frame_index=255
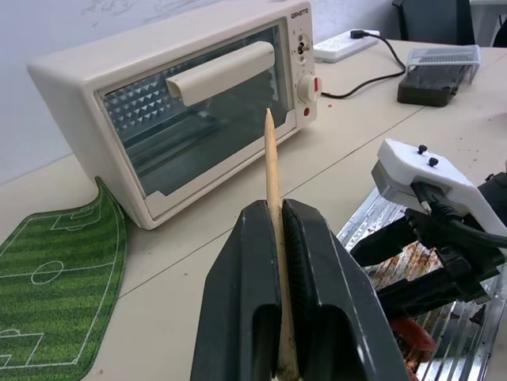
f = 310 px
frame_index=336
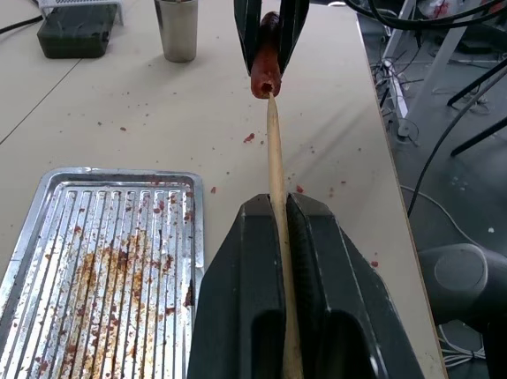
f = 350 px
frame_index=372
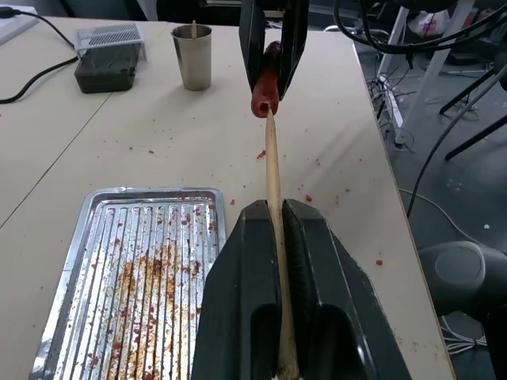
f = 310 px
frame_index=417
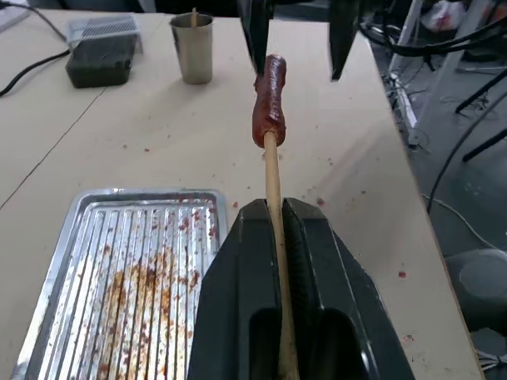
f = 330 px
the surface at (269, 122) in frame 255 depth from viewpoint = 17.8 centimetres
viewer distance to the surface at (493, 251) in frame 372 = 39.2 centimetres
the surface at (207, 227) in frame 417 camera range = 28.7 centimetres
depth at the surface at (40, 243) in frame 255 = 40.2 centimetres
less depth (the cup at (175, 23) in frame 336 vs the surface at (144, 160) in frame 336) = the surface at (144, 160) in frame 336
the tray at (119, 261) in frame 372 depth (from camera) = 27.6 centimetres
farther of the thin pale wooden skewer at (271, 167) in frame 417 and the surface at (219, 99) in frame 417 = the surface at (219, 99) in frame 417
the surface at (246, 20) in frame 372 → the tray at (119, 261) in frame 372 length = 21.9 centimetres
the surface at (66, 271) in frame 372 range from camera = 26.7 centimetres
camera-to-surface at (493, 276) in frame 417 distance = 37.7 centimetres
